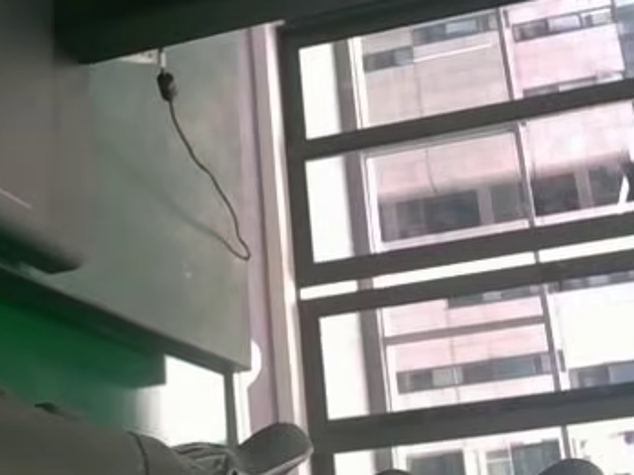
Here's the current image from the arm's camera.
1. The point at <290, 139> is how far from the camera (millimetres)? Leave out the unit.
4048
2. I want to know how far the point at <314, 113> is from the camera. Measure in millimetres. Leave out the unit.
4126
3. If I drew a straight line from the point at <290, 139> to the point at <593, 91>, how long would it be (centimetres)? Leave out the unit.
150.0
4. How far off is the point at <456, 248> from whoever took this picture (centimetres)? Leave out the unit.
364.4
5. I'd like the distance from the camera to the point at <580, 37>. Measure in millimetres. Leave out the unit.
3791
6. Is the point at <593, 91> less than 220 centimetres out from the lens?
no
